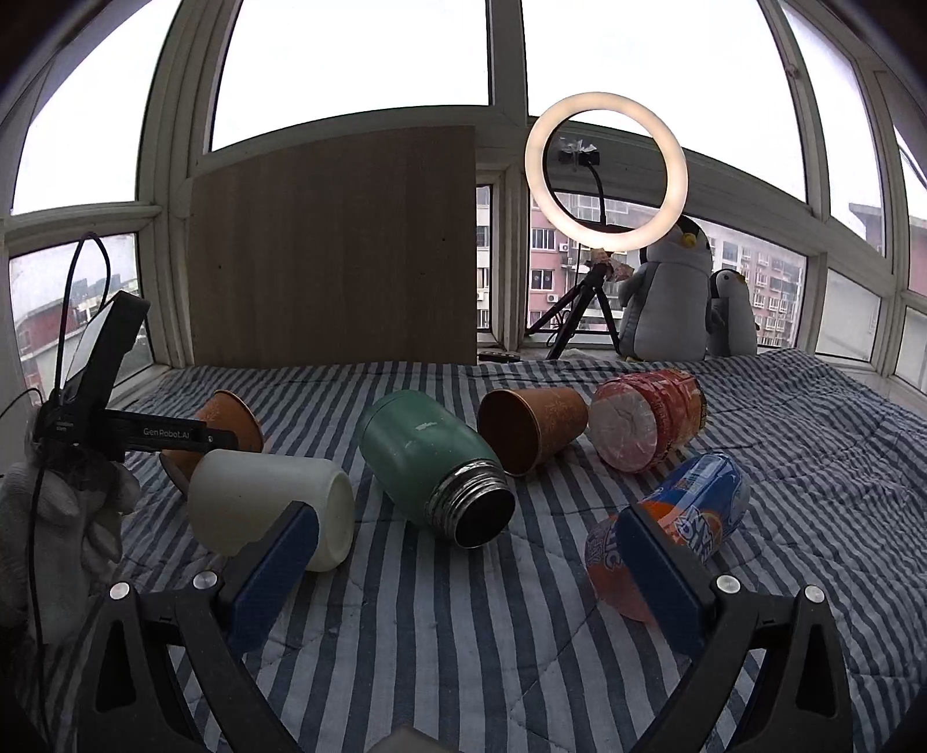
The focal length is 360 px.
narrower than 4.2 cm, the green flask near <432, 464>? Nope
How far away from the viewer does the red-wrapped container near <649, 420> sit? Roughly 25.7 cm
the green flask near <432, 464> or the quilt near <464, 638> nearer to camera The quilt
Which of these is closer to the viewer: the wooden board near <336, 249> or the orange soda can near <701, 504>? The orange soda can
